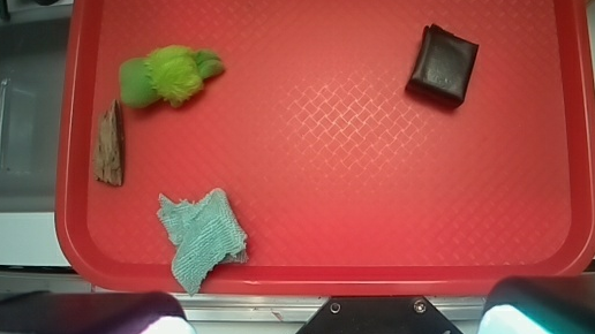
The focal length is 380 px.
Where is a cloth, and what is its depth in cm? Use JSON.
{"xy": [203, 234], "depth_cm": 29.1}
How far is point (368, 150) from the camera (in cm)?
31.4
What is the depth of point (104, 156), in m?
0.313
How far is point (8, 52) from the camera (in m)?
0.340
